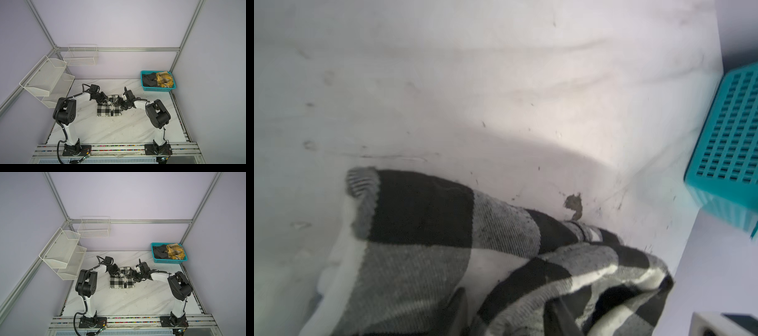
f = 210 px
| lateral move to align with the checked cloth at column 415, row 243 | left: 0.03m |
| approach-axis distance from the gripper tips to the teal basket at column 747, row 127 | 0.25m |
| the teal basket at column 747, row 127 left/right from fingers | right: 0.36m |
